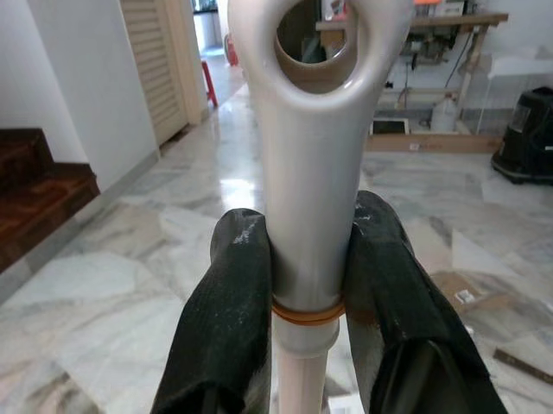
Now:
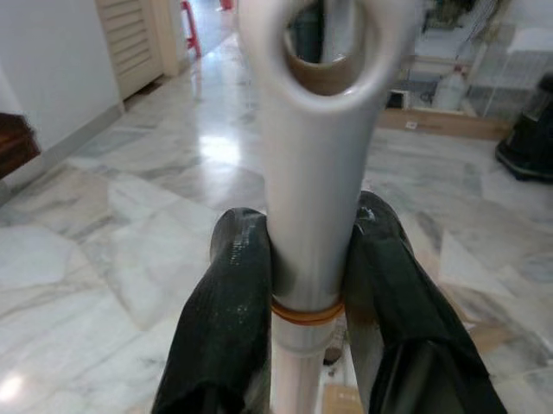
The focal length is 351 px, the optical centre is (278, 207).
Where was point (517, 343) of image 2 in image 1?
[525, 310]
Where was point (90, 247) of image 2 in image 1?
[152, 264]
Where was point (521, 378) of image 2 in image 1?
[532, 336]
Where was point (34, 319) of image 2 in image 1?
[117, 321]
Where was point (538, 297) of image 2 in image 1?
[541, 274]
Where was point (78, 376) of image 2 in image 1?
[161, 360]
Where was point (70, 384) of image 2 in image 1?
[156, 366]
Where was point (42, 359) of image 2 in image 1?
[130, 349]
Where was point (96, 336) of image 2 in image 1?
[171, 330]
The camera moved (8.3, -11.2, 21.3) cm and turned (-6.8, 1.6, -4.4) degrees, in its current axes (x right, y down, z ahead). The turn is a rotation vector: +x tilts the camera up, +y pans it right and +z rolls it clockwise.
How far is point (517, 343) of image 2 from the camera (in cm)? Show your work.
Same point in image 1: (525, 310)
Lens distortion: small
With the camera's turn undone = (525, 310) rotated by (6.8, -1.6, 4.4) degrees = (497, 282)
Shift in y = 282 - 343 = -61 px
Pixels from centre = 282 - 207 = 75 px
Depth = (focal length × move down - pixels from centre × move ahead) / shift = (351 × (-11.2) - 75 × 21.3) / (-61) = (-3931.2 - 1597.5) / (-61) = -5528.7 / (-61) = 90.6 cm
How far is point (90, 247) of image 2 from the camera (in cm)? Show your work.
Same point in image 1: (152, 264)
Lens distortion: small
With the camera's turn undone = (152, 264) rotated by (6.8, -1.6, 4.4) degrees = (140, 212)
Shift in x = 140 - 90 = 50 px
Pixels from centre = 140 - 278 = -138 px
Depth = (focal length × move right - pixels from centre × move ahead) / shift = (351 × 8.3 - (-138) × 21.3) / 50 = (2913.3 - (-2939.4)) / 50 = 5852.7 / 50 = 117.1 cm
